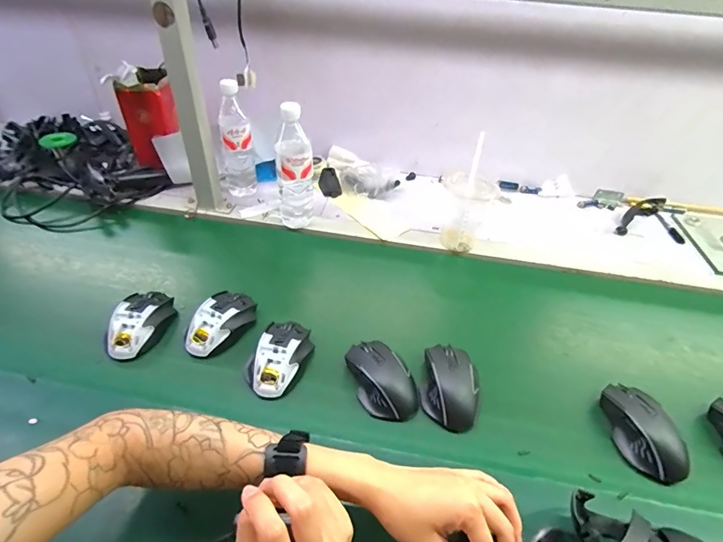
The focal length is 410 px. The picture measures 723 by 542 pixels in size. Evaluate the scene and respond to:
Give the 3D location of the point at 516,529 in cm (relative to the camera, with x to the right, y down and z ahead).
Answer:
(13.5, 22.5, 36.3)

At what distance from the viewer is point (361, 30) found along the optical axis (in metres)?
0.80

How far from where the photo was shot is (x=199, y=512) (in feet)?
1.33

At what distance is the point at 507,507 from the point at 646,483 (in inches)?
9.02

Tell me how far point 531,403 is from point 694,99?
70.1 cm

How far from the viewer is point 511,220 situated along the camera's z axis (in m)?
0.87

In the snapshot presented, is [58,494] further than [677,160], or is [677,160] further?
[677,160]

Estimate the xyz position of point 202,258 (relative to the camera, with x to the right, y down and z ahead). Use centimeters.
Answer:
(-29.3, -2.2, 75.3)

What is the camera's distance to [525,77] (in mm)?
830

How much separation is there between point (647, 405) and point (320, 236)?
0.56 meters

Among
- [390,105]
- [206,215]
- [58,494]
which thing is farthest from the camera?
[390,105]

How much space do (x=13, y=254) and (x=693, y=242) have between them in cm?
128.1

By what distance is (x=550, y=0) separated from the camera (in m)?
0.74

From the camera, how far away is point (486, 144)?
924mm

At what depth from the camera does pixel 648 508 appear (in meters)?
0.45

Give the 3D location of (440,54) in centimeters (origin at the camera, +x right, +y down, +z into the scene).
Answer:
(15.8, -43.3, 83.1)

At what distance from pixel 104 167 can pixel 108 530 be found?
0.73 m

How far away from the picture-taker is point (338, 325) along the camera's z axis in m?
0.82

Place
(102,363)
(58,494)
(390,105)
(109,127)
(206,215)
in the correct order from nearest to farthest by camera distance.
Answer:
(58,494) < (102,363) < (206,215) < (390,105) < (109,127)

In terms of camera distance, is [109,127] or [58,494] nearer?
[58,494]

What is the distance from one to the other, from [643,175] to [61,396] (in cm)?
113.7

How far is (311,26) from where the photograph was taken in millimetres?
776
